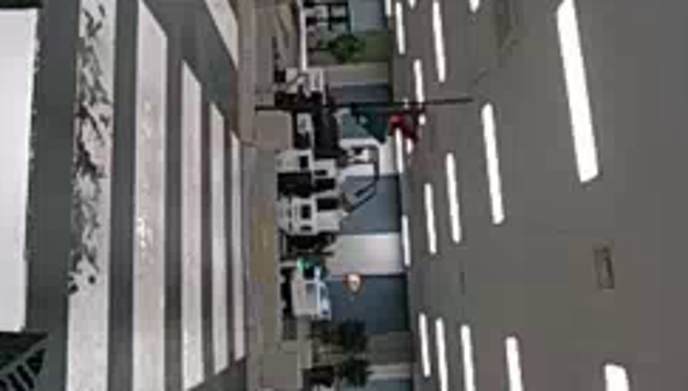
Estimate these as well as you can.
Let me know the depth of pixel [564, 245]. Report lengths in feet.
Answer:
15.8 feet
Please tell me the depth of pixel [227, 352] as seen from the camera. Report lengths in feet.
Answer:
17.6 feet
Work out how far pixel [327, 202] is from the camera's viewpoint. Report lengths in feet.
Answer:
33.5 feet
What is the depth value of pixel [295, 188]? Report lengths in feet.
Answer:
31.3 feet
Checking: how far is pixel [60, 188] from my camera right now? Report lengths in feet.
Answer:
7.3 feet
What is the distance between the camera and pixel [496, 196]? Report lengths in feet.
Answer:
21.6 feet
